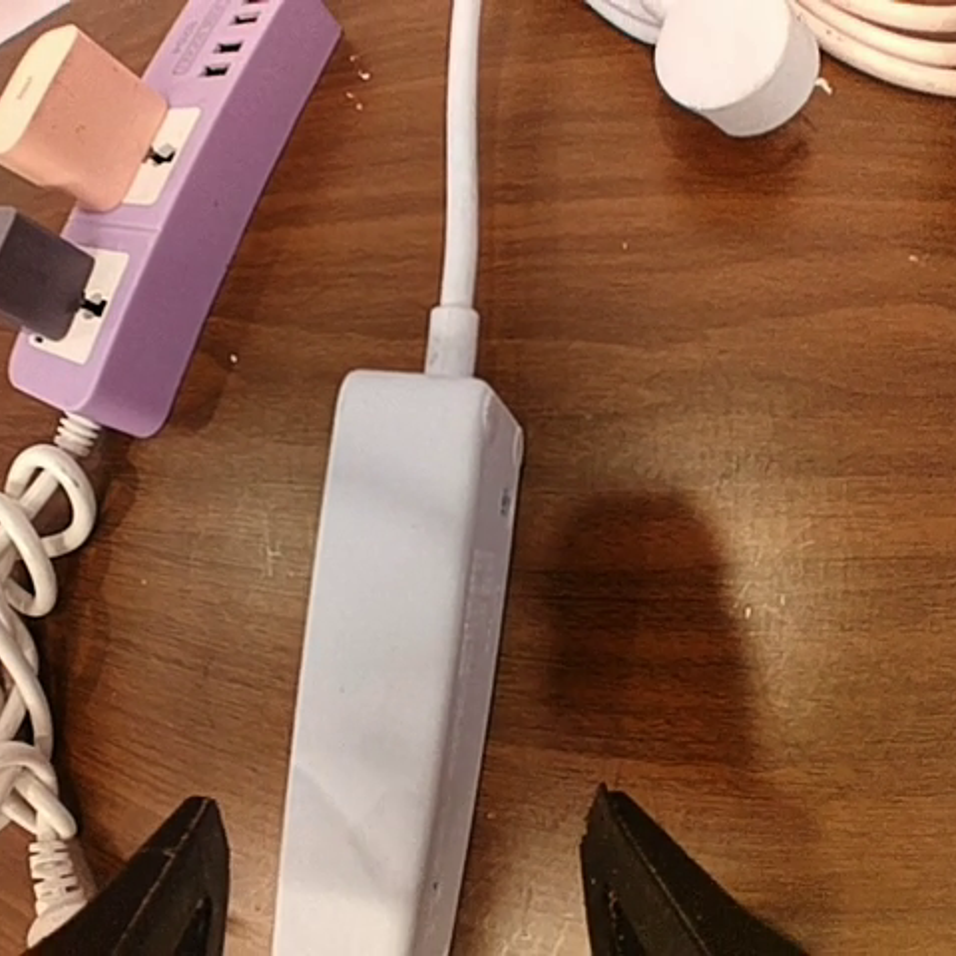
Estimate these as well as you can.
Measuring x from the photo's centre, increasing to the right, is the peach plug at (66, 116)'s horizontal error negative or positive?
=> negative
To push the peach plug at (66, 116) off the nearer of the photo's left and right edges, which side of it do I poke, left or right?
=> right
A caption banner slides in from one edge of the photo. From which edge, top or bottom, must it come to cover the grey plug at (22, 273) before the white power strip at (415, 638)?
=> top
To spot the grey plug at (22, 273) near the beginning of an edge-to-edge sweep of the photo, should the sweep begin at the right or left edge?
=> left
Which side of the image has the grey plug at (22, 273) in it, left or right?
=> left
